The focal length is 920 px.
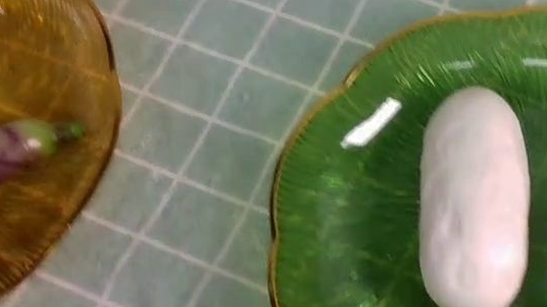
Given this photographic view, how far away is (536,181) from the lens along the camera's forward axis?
0.487m

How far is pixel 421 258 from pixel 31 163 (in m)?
0.238

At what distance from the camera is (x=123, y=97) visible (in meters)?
0.579

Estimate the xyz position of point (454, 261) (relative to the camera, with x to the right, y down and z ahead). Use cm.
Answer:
(8.5, 5.2, 43.3)

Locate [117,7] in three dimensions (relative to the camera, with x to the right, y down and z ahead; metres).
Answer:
(-0.096, -0.092, 0.607)

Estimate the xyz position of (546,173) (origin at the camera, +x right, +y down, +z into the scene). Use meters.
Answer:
(0.147, 0.011, 0.487)

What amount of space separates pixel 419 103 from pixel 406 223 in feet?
0.223

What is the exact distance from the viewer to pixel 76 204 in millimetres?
550

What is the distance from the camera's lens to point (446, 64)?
0.500 meters

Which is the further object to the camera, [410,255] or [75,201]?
[75,201]

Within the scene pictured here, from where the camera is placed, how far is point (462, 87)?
0.503 m

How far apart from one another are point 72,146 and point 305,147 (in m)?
0.153

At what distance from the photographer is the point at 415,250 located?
0.490 m

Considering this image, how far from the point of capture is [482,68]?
1.636 feet

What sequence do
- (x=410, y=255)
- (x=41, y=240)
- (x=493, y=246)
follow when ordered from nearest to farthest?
(x=493, y=246), (x=410, y=255), (x=41, y=240)

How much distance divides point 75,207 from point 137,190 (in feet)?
0.113

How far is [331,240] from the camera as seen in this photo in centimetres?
49.2

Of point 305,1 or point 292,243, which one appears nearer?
point 292,243

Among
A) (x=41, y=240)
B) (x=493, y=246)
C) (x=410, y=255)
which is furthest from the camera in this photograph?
(x=41, y=240)

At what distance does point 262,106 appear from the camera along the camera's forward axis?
1.804 feet

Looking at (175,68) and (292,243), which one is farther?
(175,68)

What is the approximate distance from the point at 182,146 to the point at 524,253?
21.5 centimetres

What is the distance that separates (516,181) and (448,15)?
0.455ft
